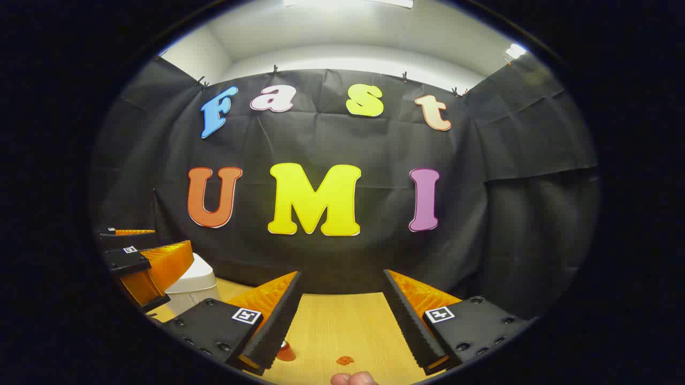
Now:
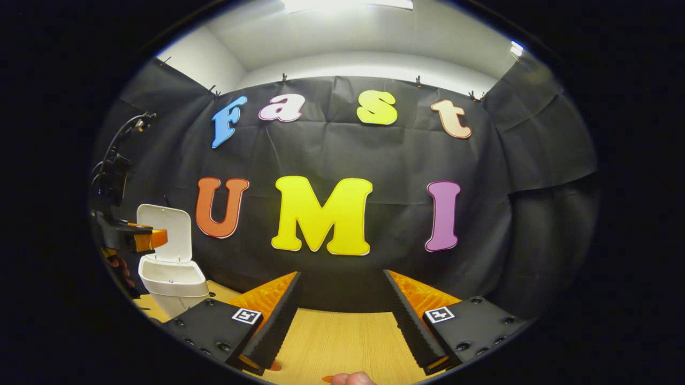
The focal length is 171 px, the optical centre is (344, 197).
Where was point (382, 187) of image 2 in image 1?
[369, 173]
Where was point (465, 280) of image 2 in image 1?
[447, 260]
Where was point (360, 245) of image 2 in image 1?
[351, 226]
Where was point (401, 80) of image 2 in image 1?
[388, 75]
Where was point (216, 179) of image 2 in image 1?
[207, 169]
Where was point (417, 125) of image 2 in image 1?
[401, 118]
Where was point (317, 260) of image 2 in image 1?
[311, 241]
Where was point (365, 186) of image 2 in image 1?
[355, 172]
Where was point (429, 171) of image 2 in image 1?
[412, 159]
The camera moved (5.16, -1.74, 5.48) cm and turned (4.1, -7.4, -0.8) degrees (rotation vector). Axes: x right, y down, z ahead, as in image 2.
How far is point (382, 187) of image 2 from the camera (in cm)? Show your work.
Same point in image 1: (369, 173)
Lens distortion: small
Corrected for the turn = (369, 173) rotated by (-4.1, 7.4, 0.8) degrees = (392, 185)
Shift in x = 392 − 382 = 10 px
Pixels from centre = 392 − 344 = 48 px
Depth = (focal length × move right − pixels from centre × move ahead) / shift = (171 × 5.16 − 48 × 5.48) / 10 = (882.36 − 263.04) / 10 = 619.32 / 10 = 61.9 cm
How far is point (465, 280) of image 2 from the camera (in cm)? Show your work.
Same point in image 1: (447, 260)
Lens distortion: too large to triangulate
Depth by eye ≈ 53.3 cm
